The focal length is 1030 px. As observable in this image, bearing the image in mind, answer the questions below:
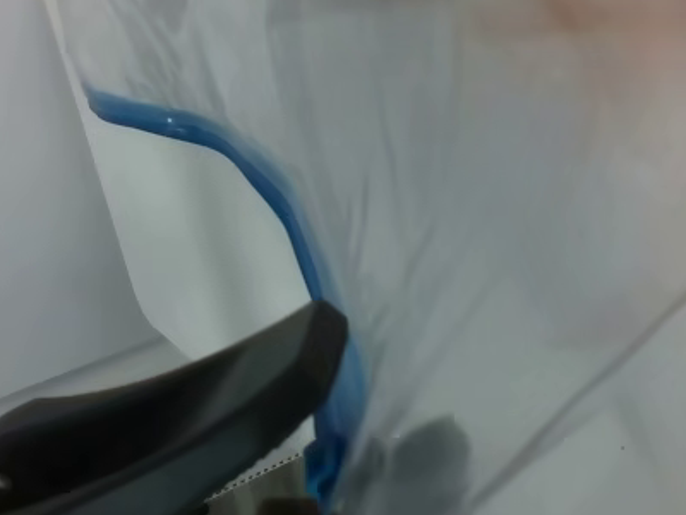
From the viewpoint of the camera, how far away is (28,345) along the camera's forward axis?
2.750 ft

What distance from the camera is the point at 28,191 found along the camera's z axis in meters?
0.777

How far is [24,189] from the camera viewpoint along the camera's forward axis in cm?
77.5

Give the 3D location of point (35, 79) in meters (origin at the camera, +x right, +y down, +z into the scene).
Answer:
(-0.222, -0.128, 0.744)

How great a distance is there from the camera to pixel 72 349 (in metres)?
0.859

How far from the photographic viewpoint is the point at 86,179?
2.605 ft

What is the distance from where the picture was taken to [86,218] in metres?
0.809

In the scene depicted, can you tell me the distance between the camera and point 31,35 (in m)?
0.731

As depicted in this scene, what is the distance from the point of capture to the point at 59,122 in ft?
2.510

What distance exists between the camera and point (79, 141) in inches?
30.67
